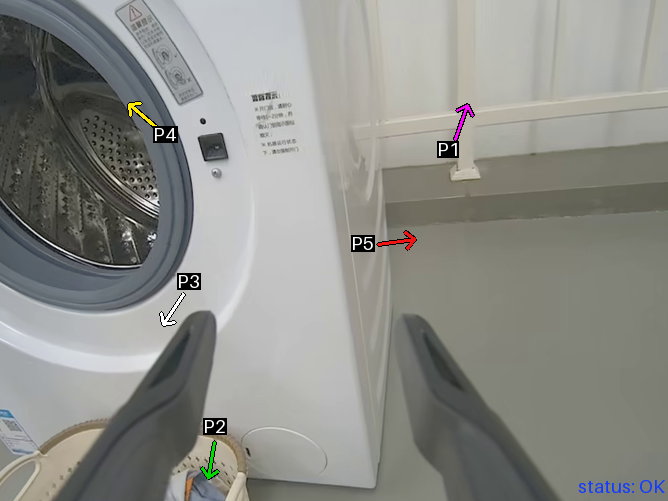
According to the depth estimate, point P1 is 42.8 in from the camera.
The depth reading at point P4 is 13.7 in.
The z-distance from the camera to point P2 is 20.3 in.
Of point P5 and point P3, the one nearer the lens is point P3.
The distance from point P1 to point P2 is 37.1 in.
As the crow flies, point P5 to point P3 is 28.4 in.
